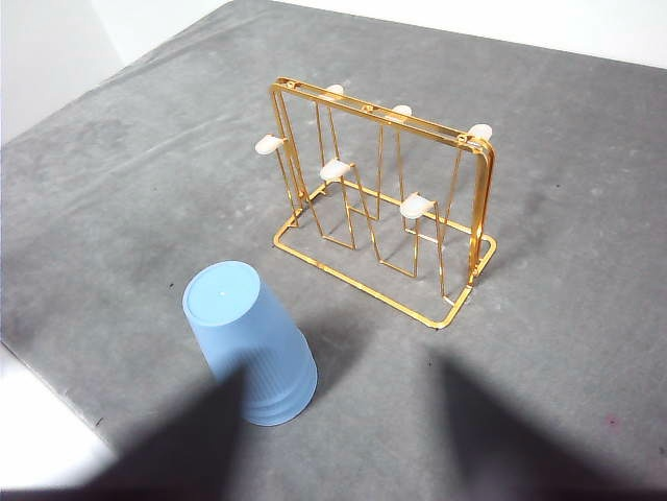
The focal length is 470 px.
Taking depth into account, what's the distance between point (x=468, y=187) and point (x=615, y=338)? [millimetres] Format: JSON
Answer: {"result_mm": 233}
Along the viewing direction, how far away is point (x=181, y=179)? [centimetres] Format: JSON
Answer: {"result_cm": 66.1}
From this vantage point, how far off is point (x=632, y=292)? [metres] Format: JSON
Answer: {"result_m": 0.451}
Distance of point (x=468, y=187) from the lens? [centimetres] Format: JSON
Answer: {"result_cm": 57.2}
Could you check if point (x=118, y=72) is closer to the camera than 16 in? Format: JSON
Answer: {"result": false}
